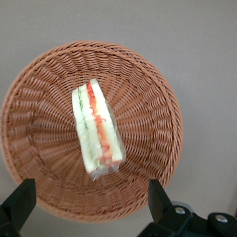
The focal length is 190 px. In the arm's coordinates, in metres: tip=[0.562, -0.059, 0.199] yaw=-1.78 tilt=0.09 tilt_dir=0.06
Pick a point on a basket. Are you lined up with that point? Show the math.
Basket: pixel (42, 103)
Spot straight below the gripper: (98, 159)
Gap right in the picture ≈ -0.107 m
Gap up in the picture ≈ 0.069 m
Picture right, in the arm's axes = (cos(yaw), sin(yaw)) = (cos(-1.78), sin(-1.78)) = (-0.208, -0.978)
Picture up, in the arm's axes = (-sin(yaw), cos(yaw)) = (0.978, -0.208)
Move = gap right · picture right + gap up · picture up = -0.107 · (-0.208, -0.978) + 0.069 · (0.978, -0.208) = (0.090, 0.090) m
Target = tip + move = (0.562, -0.059) + (0.090, 0.090) = (0.652, 0.031) m
Length of the move = √(0.090² + 0.090²) = 0.127 m
Lined up (within 0.02 m)? 0.127 ≥ 0.02, so no
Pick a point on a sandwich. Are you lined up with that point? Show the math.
Sandwich: pixel (95, 128)
Spot straight below the gripper: (98, 159)
Gap right in the picture ≈ -0.005 m
Gap up in the picture ≈ 0.035 m
Picture right, in the arm's axes = (cos(yaw), sin(yaw)) = (cos(-1.78), sin(-1.78)) = (-0.208, -0.978)
Picture up, in the arm's axes = (-sin(yaw), cos(yaw)) = (0.978, -0.208)
Move = gap right · picture right + gap up · picture up = -0.005 · (-0.208, -0.978) + 0.035 · (0.978, -0.208) = (0.035, -0.002) m
Target = tip + move = (0.562, -0.059) + (0.035, -0.002) = (0.597, -0.061) m
Length of the move = √(0.035² + (-0.002)²) = 0.035 m
Lined up (within 0.02 m)? 0.035 ≥ 0.02, so no
